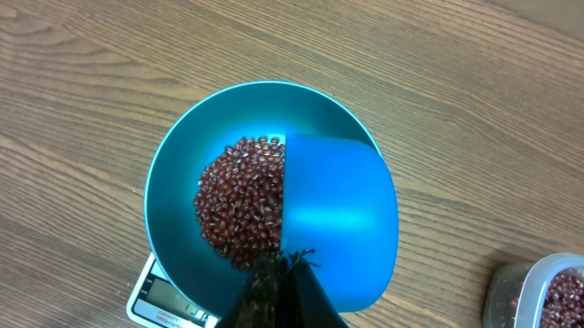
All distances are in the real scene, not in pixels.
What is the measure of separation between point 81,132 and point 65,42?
10.2 centimetres

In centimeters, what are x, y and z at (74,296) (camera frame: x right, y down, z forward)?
(-19.7, 12.3, 26.8)

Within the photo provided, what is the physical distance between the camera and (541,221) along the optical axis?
320mm

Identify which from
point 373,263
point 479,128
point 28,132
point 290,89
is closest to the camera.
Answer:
point 373,263

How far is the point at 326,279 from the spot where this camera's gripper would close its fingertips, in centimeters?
1.7

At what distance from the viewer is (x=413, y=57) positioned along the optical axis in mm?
341

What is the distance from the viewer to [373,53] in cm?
33.8

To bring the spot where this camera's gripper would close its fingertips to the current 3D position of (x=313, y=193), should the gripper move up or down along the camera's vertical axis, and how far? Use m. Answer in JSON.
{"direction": "up", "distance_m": 0.024}

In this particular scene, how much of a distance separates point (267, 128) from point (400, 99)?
16.4 centimetres

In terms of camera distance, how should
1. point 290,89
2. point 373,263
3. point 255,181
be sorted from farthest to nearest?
point 255,181 > point 290,89 > point 373,263

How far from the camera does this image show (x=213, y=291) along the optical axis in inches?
7.90

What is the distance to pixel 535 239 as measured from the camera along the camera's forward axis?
316 mm

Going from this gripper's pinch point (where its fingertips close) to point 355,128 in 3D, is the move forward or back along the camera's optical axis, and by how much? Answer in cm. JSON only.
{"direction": "forward", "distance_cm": 12.1}

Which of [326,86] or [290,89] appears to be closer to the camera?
[290,89]

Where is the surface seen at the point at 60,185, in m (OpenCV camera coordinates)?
(-0.221, 0.022, 0.283)

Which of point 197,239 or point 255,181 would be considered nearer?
point 197,239

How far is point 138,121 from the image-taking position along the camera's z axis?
30.1 centimetres

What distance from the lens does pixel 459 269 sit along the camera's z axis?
11.93 inches

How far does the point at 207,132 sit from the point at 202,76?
0.109 m

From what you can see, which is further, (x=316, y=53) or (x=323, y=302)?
(x=316, y=53)

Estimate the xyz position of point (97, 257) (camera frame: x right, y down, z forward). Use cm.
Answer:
(-18.1, 8.9, 27.5)

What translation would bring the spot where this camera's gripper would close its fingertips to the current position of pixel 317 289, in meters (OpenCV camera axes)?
(0.007, -0.005, -0.025)

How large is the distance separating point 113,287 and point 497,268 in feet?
1.255

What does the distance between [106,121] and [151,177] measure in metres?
0.149

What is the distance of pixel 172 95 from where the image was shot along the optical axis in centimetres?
30.8

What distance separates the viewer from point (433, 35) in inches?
13.73

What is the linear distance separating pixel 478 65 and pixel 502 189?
147 millimetres
